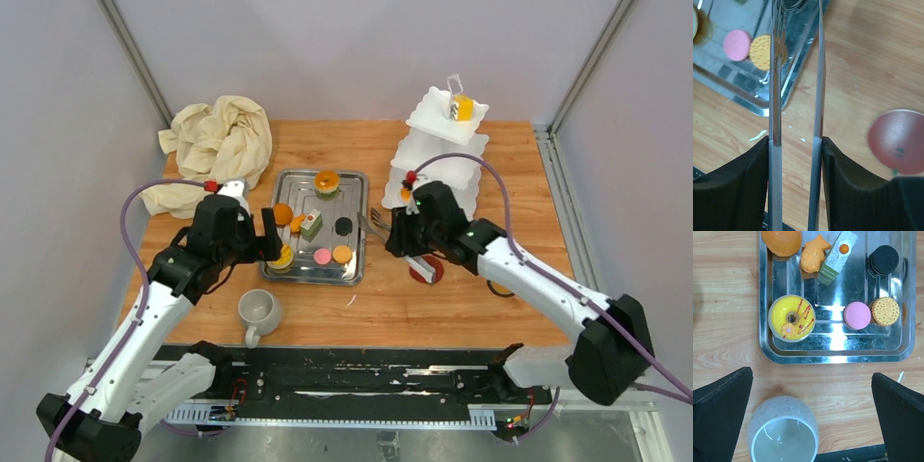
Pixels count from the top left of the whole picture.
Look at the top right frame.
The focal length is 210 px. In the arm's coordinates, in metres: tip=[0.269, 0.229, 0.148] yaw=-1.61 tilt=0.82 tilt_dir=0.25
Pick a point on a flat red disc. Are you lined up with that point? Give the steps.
Flat red disc: at (905, 142)
Spot straight below the gripper: (831, 120)
Offset right in the picture ≈ 0.093 m
Offset up in the picture ≈ -0.025 m
Picture right, in the arm's axes = (cos(yaw), sin(yaw)) = (cos(-1.61), sin(-1.61)) = (-0.039, -0.999)
Picture up, in the arm's axes = (-sin(yaw), cos(yaw)) = (0.999, -0.039)
Move = offset right × picture right + offset up × picture up = 0.093 × (-0.039, -0.999) + (-0.025) × (0.999, -0.039) = (-0.029, -0.092) m
New position = tip + move = (0.269, 0.229) + (-0.029, -0.092) = (0.240, 0.137) m
Length of the move = √((-0.029)² + (-0.092)²) = 0.096 m
Lined up (within 0.02 m)? 0.096 ≥ 0.02, so no
